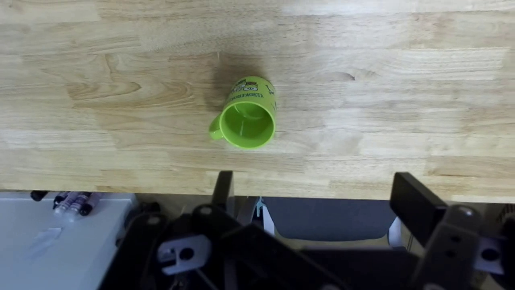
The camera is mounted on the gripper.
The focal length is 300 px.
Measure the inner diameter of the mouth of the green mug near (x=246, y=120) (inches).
3.1
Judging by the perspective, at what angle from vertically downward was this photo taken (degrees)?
36
